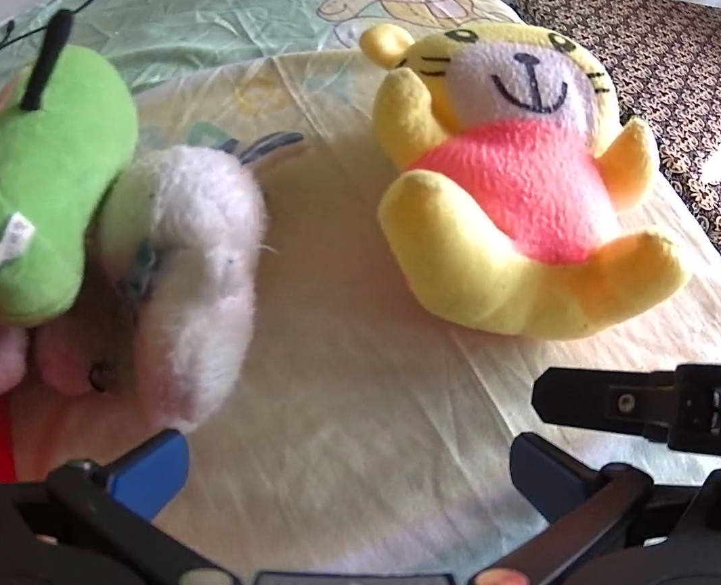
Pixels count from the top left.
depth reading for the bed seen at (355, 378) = 22 centimetres.
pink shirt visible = True.
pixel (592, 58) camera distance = 22 centimetres.
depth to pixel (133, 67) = 34 centimetres.
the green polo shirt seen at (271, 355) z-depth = Not in view.
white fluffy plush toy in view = True.
